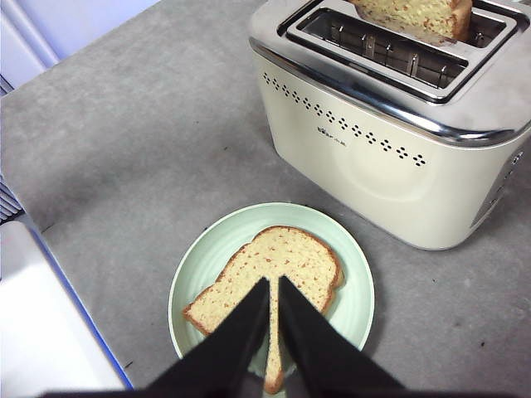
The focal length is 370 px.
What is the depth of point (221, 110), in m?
0.554
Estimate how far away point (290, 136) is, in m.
0.398
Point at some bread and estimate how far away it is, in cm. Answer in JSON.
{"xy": [282, 260], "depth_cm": 38.4}
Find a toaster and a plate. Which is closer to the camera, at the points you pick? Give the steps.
Toaster: at (381, 157), depth ≈ 29.8 cm
Plate: at (207, 266), depth ≈ 40.2 cm
Compare the depths: 29.8 < 40.2
Closer to the camera: toaster
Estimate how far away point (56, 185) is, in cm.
52.6
